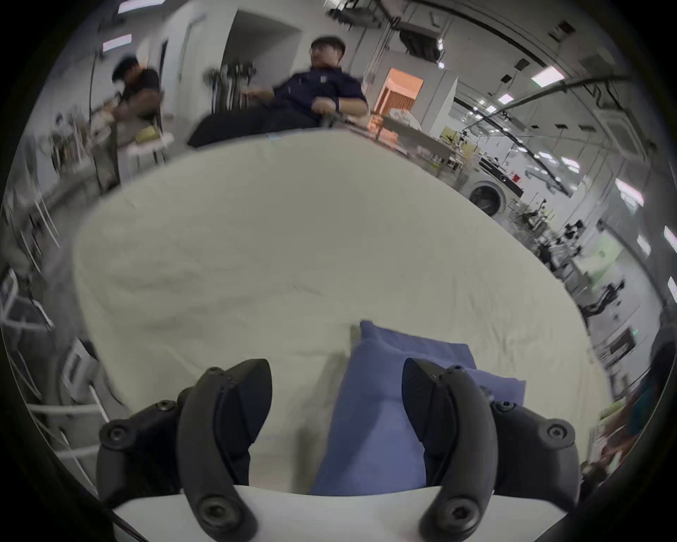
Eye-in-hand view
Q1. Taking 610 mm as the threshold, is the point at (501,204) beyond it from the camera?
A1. Yes

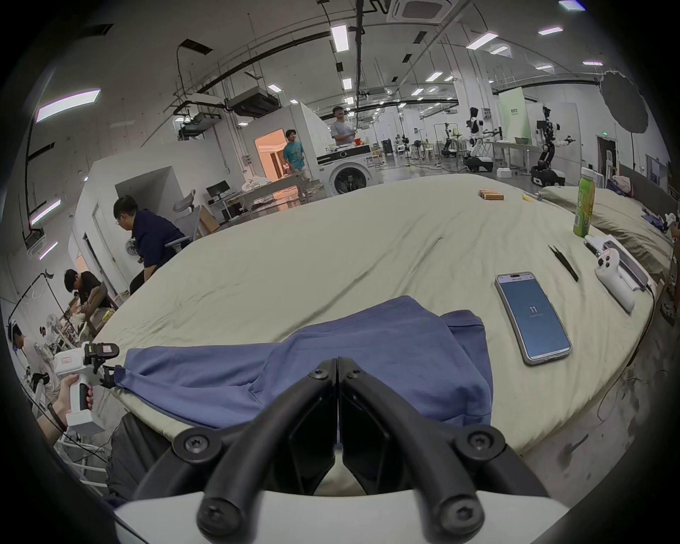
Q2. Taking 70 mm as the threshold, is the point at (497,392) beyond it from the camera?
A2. Yes

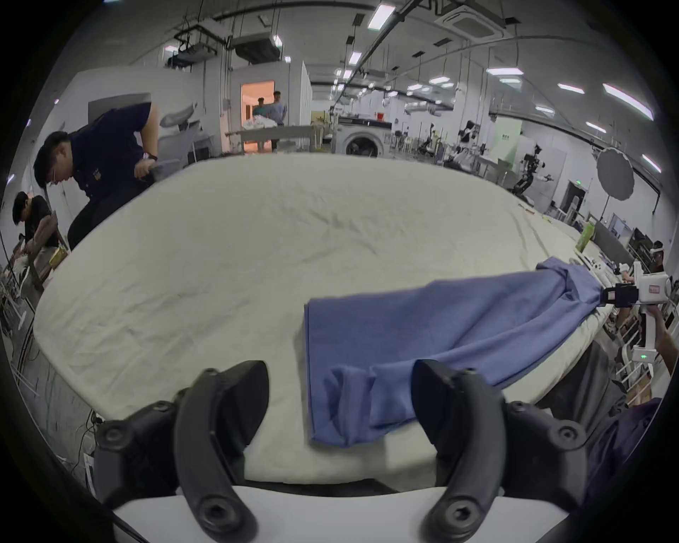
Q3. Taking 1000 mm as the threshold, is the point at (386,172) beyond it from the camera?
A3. No

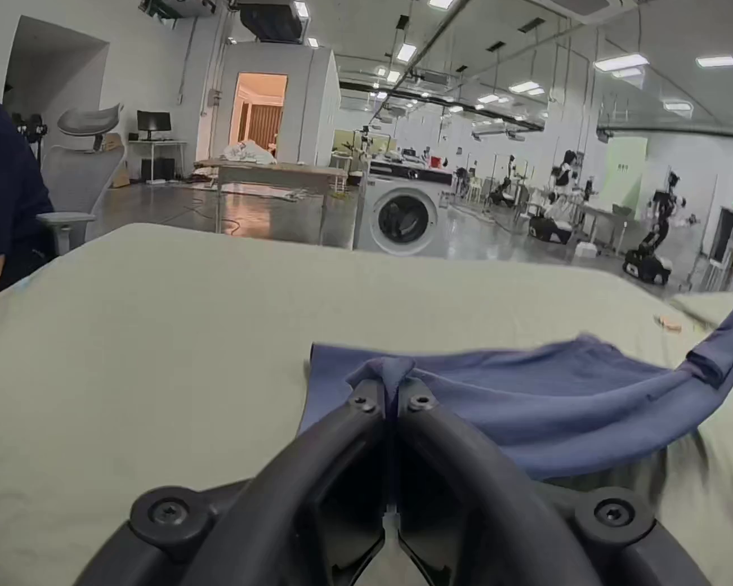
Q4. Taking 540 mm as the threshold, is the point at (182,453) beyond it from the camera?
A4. No

